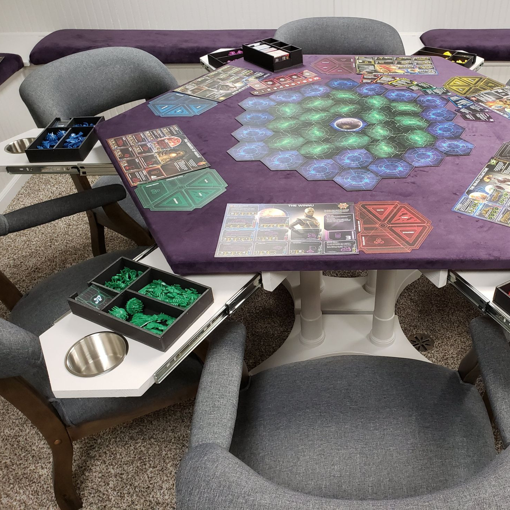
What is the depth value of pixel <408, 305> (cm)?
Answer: 191.7 cm
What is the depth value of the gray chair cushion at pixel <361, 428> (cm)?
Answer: 114.1 cm
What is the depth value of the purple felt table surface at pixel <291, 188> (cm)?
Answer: 130.8 cm
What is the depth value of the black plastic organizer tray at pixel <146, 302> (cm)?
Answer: 108.0 cm
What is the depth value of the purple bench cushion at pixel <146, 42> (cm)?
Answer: 261.1 cm
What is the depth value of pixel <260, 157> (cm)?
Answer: 140.5 cm
